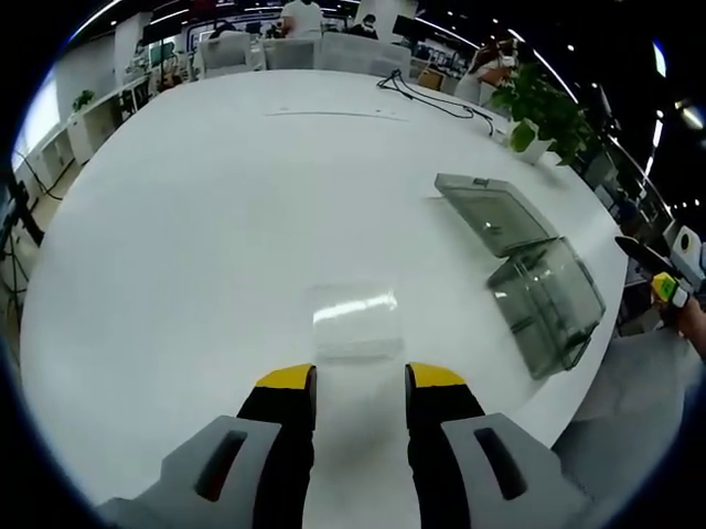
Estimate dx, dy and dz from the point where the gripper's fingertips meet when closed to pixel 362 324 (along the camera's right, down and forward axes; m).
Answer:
(-0.001, -0.017, 0.039)

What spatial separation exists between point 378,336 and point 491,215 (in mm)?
183

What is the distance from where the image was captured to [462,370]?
14.6 cm

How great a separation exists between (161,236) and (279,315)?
14.1cm

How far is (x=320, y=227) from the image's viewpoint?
196mm

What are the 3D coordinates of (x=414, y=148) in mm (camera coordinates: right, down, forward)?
(90, -186, 336)

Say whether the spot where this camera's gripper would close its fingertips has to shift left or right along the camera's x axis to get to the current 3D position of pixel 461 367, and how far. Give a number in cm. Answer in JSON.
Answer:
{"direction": "right", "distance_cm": 7.3}

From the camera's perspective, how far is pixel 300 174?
0.24 metres

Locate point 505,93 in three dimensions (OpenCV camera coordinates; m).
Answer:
(0.413, -0.478, 0.420)

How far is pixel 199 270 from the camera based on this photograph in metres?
0.15

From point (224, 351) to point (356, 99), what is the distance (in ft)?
1.85

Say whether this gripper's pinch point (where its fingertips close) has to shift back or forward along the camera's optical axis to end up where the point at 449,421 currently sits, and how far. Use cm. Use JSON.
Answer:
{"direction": "back", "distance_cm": 5.3}

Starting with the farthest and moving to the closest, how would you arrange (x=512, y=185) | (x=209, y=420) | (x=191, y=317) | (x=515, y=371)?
1. (x=512, y=185)
2. (x=515, y=371)
3. (x=191, y=317)
4. (x=209, y=420)

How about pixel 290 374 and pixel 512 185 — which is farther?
pixel 512 185

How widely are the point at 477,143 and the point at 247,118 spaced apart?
1.650 ft

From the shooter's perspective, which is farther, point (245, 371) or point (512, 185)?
point (512, 185)

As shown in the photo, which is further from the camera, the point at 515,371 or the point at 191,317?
the point at 515,371

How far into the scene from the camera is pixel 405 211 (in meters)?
0.23

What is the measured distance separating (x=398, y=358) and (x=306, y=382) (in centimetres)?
7.5

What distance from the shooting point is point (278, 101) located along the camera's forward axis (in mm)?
379

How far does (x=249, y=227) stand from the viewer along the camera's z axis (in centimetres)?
18.1

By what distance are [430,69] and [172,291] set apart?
4488 millimetres

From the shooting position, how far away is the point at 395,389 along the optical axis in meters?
0.13

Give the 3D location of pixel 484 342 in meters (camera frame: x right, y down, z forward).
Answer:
(0.103, 0.065, 0.163)

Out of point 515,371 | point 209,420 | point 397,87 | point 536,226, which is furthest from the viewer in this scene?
point 397,87

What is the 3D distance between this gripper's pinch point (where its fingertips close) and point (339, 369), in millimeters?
25

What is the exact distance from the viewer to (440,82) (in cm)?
291.7
